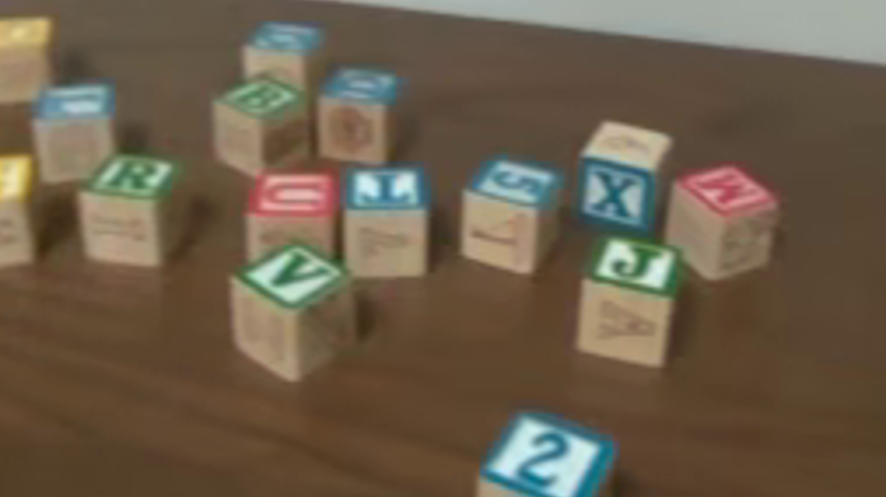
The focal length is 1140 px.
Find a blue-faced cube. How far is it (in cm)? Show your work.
Pixel: (513, 201)
Edge pixels: (511, 159), (511, 267)
Apparent span = 267 - 159 = 108 px
Actual span ≈ 4.2 cm
Distance = focal length * actual span / apparent span = 1140 * 4.2 / 108 = 44.3 cm
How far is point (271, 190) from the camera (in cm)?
42.3
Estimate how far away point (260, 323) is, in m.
0.373
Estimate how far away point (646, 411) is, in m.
0.370
